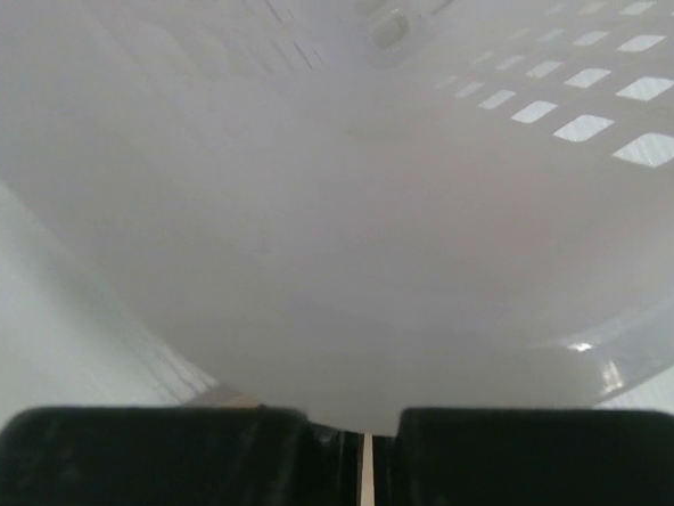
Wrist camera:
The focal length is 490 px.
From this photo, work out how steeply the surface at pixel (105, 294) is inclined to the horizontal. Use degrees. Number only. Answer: 0
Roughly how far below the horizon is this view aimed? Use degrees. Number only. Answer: 78
